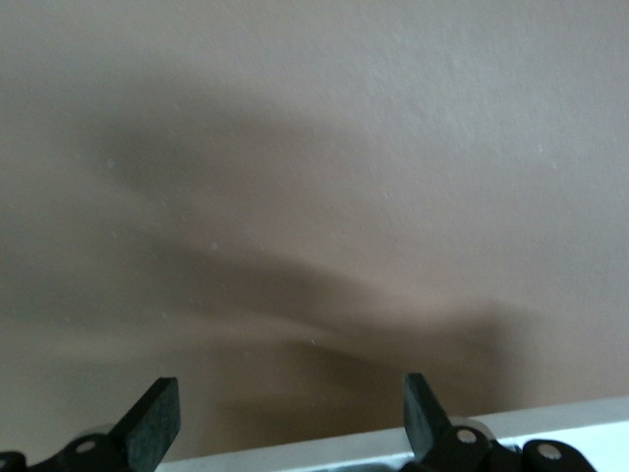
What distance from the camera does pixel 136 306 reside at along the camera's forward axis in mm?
212

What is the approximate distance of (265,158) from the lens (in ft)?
0.604

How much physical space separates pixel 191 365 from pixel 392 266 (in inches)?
5.18

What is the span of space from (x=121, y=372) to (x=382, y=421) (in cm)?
16.4

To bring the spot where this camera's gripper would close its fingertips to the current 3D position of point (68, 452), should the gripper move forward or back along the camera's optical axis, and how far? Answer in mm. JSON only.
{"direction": "back", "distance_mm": 63}

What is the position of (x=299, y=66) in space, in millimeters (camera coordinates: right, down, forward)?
(-8, -78, 170)

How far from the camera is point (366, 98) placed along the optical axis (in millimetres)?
175

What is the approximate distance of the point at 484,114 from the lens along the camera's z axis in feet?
0.583

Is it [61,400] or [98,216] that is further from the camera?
[61,400]

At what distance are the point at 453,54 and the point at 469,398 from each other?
0.196m

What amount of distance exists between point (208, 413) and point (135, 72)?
0.647 ft

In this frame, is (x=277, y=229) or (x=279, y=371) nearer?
(x=277, y=229)

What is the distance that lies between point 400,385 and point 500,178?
0.133 meters

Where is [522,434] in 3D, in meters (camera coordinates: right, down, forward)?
(0.076, 0.072, 0.141)

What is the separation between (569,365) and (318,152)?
196 millimetres

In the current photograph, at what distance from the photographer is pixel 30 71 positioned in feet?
0.559

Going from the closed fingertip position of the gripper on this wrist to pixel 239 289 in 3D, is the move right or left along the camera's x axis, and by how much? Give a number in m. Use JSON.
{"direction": "left", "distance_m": 0.032}

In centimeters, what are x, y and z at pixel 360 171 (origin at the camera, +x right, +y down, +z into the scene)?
(2.1, -3.4, 18.6)

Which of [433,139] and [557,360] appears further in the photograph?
[557,360]

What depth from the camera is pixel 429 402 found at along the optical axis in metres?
0.125

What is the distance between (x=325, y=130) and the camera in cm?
18.0

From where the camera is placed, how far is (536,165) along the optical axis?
0.186 m

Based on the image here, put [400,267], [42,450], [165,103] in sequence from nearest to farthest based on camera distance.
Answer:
[165,103], [400,267], [42,450]

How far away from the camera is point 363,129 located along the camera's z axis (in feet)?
0.589

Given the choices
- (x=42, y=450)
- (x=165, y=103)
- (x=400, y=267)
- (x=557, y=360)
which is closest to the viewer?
(x=165, y=103)

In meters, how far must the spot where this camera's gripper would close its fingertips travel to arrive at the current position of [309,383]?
0.071

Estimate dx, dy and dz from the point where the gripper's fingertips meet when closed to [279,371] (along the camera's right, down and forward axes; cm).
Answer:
(-1.2, 1.6, 6.3)
